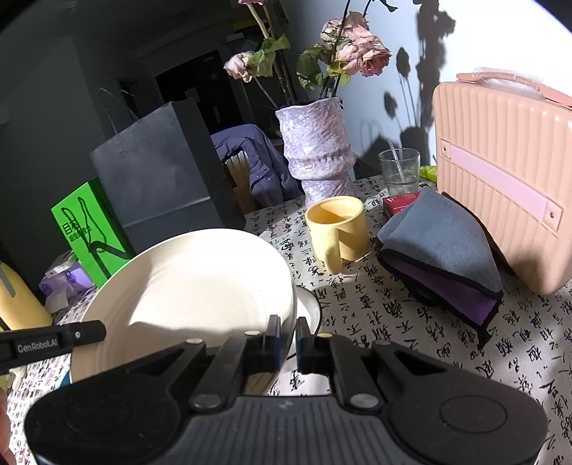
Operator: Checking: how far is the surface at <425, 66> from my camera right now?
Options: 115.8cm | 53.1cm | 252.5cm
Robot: 53.1cm
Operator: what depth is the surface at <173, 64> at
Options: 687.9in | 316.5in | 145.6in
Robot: 145.6in
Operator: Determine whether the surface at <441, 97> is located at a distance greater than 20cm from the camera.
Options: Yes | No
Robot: Yes
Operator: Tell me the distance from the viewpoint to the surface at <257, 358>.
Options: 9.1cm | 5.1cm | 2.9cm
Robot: 9.1cm
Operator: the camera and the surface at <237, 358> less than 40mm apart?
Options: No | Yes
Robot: No
